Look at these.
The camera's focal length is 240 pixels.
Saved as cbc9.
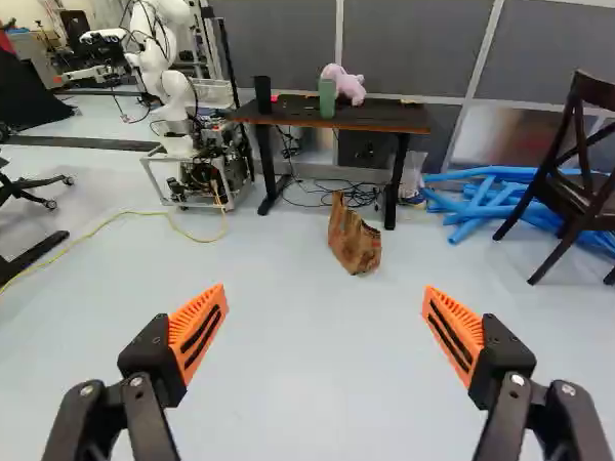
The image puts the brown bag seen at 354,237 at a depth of 1.24 meters.
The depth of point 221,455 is 0.75 meters.
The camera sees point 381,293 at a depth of 1.20 meters.
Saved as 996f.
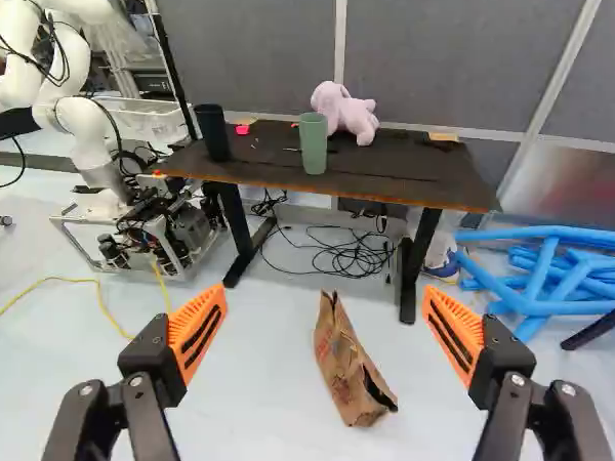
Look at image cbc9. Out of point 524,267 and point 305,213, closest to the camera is point 524,267.
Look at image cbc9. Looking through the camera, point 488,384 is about 0.10 meters away.
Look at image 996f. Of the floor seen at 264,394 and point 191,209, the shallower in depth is the floor seen at 264,394.
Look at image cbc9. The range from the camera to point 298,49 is 1.65 meters.
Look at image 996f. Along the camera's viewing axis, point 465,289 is 1.17 meters out.
